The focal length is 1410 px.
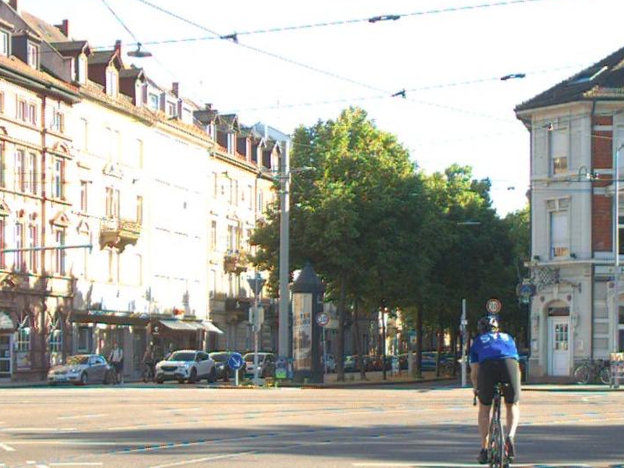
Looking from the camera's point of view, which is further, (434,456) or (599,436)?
(599,436)

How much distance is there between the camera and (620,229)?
6421cm

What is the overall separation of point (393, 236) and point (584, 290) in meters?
13.6

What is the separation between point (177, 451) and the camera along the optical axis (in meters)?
18.0

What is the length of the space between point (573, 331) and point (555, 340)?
4.73 feet

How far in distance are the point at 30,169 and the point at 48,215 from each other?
259cm

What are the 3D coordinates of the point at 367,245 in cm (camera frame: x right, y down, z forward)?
(273, 55, 6965)

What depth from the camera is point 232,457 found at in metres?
17.2

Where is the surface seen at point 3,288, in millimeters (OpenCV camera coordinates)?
(-14925, 2519, 67800)

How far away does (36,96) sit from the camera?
240 feet

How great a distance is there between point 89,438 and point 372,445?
162 inches

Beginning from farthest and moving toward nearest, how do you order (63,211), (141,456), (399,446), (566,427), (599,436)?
(63,211) > (566,427) > (599,436) > (399,446) > (141,456)

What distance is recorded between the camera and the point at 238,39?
1980 centimetres

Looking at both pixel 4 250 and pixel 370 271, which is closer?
pixel 4 250

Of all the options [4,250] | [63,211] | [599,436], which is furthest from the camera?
[63,211]

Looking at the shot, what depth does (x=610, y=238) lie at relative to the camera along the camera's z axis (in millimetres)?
58145

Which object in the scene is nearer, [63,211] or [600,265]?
[600,265]

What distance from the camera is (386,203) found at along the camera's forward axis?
224 ft

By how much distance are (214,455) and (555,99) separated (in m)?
44.2

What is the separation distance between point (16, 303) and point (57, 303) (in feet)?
15.4

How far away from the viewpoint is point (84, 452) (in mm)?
17669

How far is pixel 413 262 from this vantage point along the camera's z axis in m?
69.8

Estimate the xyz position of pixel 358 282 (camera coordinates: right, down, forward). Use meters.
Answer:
(2.42, 2.43, 74.39)
